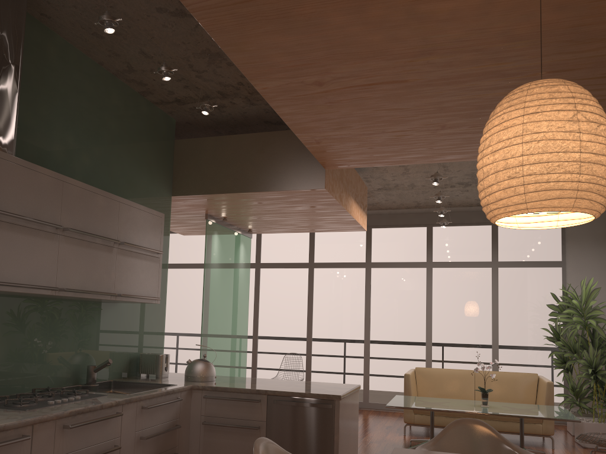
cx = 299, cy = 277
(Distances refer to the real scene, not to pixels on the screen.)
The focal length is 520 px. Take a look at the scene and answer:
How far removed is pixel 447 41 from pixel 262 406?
272 cm

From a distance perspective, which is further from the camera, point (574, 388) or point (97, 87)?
point (574, 388)

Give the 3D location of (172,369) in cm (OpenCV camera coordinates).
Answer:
(-240, 175, 991)

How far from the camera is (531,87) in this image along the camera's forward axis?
64.7 inches

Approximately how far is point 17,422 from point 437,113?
118 inches

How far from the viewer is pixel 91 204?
11.4ft

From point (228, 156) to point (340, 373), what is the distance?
5025 mm

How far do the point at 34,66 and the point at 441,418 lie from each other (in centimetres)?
574

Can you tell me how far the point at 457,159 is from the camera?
432cm

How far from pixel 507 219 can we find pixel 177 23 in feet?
8.94

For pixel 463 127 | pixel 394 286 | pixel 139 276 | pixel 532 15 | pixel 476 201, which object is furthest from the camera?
pixel 394 286

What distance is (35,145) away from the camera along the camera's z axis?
3515 millimetres

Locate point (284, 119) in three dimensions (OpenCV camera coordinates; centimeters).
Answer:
(-10, -108, 358)

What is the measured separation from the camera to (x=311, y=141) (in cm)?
399

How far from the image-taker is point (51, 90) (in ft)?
12.0

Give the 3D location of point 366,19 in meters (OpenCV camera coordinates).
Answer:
(0.31, -1.18, 2.38)

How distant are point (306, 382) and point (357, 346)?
4.51 metres

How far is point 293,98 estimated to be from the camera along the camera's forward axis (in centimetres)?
324

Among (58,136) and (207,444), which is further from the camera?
(207,444)

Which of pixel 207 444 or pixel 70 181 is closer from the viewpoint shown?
pixel 70 181

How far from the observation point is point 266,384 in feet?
14.0

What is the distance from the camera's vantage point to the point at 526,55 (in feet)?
8.70

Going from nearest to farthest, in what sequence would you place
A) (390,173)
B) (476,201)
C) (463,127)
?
(463,127)
(390,173)
(476,201)
